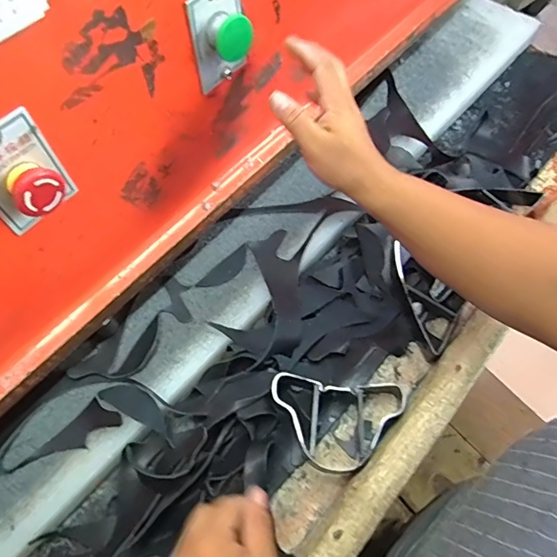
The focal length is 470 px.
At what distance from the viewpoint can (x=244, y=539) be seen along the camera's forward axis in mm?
349

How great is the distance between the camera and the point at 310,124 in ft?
1.337

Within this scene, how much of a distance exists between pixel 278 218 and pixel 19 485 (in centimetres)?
40.1

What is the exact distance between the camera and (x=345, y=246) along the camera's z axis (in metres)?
0.610

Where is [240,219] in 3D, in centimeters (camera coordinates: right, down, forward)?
(-4.9, -7.5, 59.6)

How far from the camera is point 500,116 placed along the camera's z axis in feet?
2.326

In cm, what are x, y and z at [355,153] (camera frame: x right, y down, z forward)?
(6.6, -10.8, 40.4)

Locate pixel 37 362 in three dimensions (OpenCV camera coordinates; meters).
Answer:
(-0.235, 0.082, 0.457)

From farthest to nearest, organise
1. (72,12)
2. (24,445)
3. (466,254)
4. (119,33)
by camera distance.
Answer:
(24,445), (466,254), (119,33), (72,12)

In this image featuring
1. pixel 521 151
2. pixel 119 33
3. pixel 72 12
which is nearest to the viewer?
pixel 72 12

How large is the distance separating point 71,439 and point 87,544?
0.101m

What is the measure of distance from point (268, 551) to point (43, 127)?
352 mm

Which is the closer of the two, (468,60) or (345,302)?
(345,302)

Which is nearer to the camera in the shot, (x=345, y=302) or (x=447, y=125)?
(x=345, y=302)

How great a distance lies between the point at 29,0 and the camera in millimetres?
285

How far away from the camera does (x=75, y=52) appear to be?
1.075 ft

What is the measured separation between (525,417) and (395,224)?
44.94 inches

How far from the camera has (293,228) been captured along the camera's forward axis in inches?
23.14

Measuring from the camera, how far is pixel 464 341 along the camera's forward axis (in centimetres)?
49.9

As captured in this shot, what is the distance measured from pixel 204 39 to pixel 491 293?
1.097ft

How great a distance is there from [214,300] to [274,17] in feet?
1.000

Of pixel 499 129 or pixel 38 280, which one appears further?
pixel 499 129

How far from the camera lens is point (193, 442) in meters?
0.479
